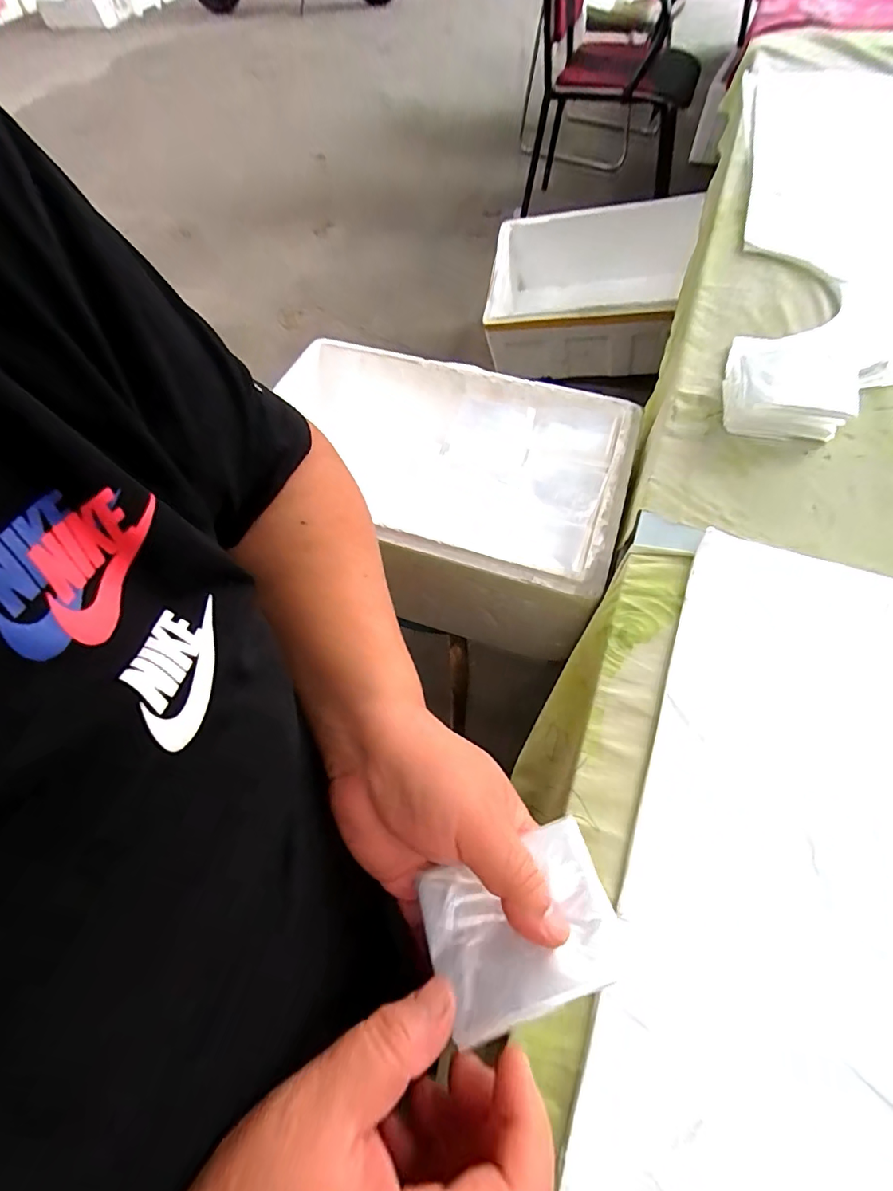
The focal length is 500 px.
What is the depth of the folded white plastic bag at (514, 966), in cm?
22.4
